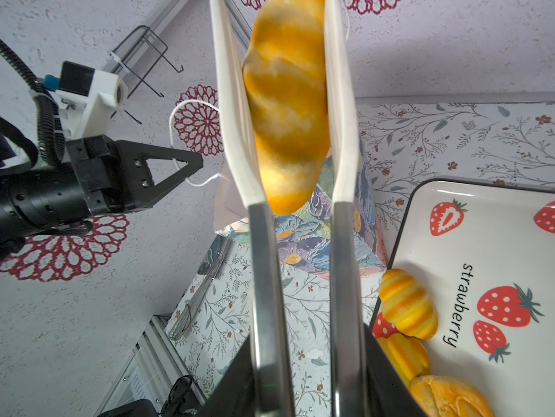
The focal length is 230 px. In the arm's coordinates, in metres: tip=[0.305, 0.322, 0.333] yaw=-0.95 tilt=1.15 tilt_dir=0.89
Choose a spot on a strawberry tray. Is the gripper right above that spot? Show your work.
Strawberry tray: at (530, 264)
Spot straight below the gripper: (309, 336)
Gap right in the image ≈ 0.158 m
Gap up in the image ≈ 0.099 m
Image right, in the arm's axes = (cos(yaw), sin(yaw)) = (cos(-0.95), sin(-0.95)) = (0.582, -0.813)
Image up, in the arm's axes = (-sin(yaw), cos(yaw)) = (0.813, 0.582)
Move = gap right × image right + gap up × image up = 0.158 × (0.582, -0.813) + 0.099 × (0.813, 0.582) = (0.172, -0.071) m
Goal = tip + move = (0.305, 0.322) + (0.172, -0.071) = (0.477, 0.251) m
Distance to move = √(0.172² + (-0.071)²) = 0.186 m
Lined up (within 0.02 m)? 0.186 ≥ 0.02, so no
